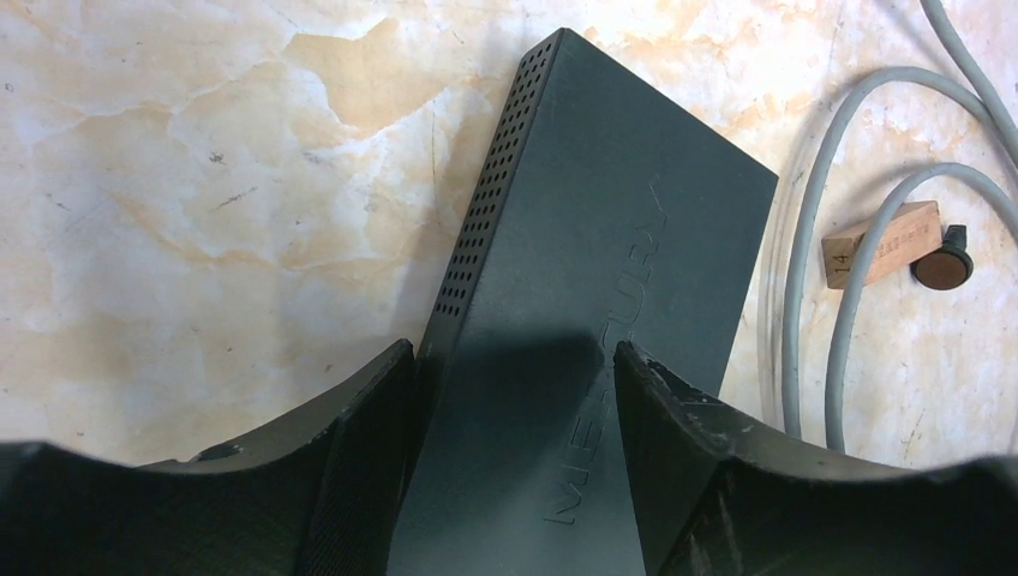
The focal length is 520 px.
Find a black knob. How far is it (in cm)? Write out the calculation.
Position in the image: (941, 270)
Opposite edges: (937, 249), (967, 279)
Span in pixels = √((967 − 937)² + (279 − 249)²) = 42 px
True span ≈ 2.1 cm
Depth = focal length × true span ÷ span in pixels = 520 × 2.1 ÷ 42 = 26.0 cm
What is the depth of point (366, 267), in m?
0.148
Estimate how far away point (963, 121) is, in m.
0.297
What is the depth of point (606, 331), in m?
0.155
